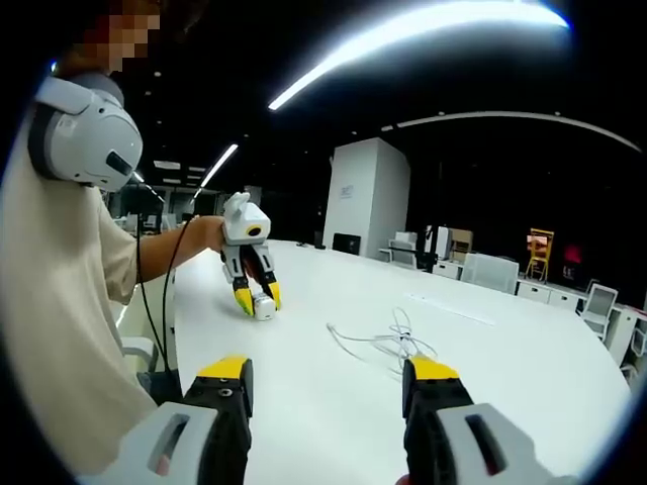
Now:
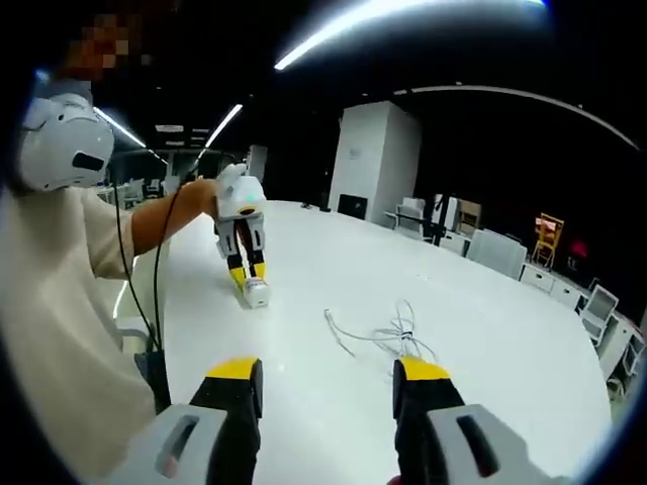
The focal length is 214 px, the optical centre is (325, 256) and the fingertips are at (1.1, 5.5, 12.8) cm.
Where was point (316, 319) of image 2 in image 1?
[319, 331]
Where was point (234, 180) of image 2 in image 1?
[241, 203]
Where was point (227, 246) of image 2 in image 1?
[234, 268]
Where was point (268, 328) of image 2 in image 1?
[272, 340]
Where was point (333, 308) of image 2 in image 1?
[335, 322]
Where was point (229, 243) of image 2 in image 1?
[236, 265]
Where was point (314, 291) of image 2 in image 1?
[317, 311]
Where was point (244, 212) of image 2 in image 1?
[251, 232]
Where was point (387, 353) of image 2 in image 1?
[388, 355]
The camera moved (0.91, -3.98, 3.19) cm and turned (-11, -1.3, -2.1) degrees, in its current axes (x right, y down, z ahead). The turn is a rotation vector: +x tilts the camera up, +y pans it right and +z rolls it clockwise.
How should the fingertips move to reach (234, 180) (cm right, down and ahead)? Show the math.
Same point in image 1: (241, 203)
Lens distortion: too large to triangulate
Depth ≈ 27.4 cm
Right of the camera ≈ -13.2 cm
Down from the camera ≈ -11.0 cm
From the fingertips = (right, down, depth) − fingertips = (-13.2, -11.0, 27.4) − (1.1, 5.5, 12.8) = (-14.3, -16.5, 14.6) cm
Would closing now pinch that exact spot? no
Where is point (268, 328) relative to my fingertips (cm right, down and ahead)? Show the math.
Same point in image 1: (272, 340)
Lens distortion: small
Without the rotation = (272, 340) rotated by (11, 1.3, 2.1) degrees = (278, 293)
Parallax in y = 293 − 328 = -35 px
Pixels from centre = 293 − 256 = 37 px
Depth = (focal length × move down − pixels from centre × move ahead) / parallax = (214 × (-3.98) − 37 × 3.19) / (-35) = (-851.72 − 118.03) / (-35) = -969.75 / (-35) = 27.7 cm
Right of the camera ≈ -7.9 cm
Down from the camera ≈ 10.0 cm
From the fingertips = (right, down, depth) − fingertips = (-7.9, 10.0, 27.7) − (1.1, 5.5, 12.8) = (-9.0, 4.5, 14.9) cm
Would closing now pinch that exact spot? no
